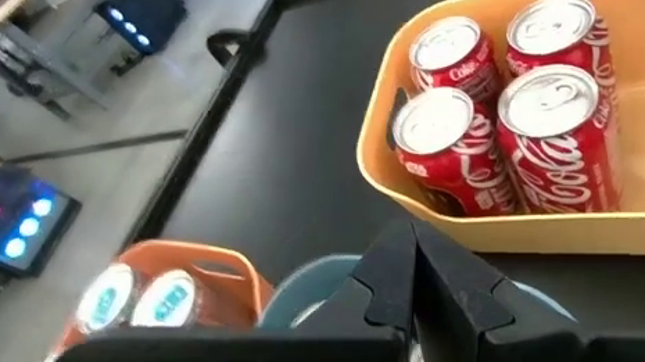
Question: Is the distance from the camera to point (108, 126) smaller than the distance from the camera to point (54, 106)? True or false?
Answer: True.

Question: Is the distance from the camera to point (316, 143) smaller than the distance from the camera to point (246, 139)? True or false?
Answer: True.

Question: Is the distance from the camera to point (2, 290) smaller than the distance from the camera to point (3, 39)? True or false?
Answer: True.

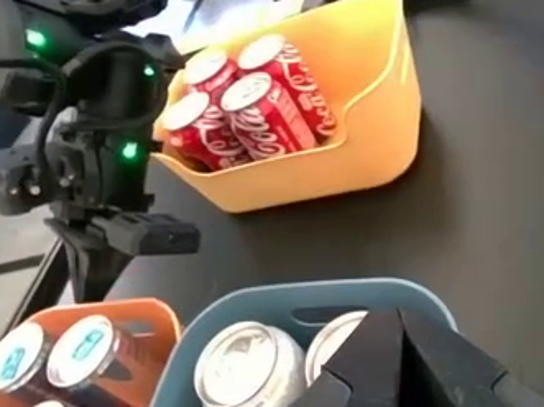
Question: Is the distance from the camera to point (492, 214) smaller than the distance from the camera to point (497, 397)? True or false?
Answer: False.

Question: Is the distance from the camera to point (442, 225) smaller than the distance from the camera to point (133, 370)? True or false?
Answer: False.

Question: Is the distance from the camera to point (370, 0) smaller than the distance from the camera to point (543, 307)? True or false?
Answer: False.

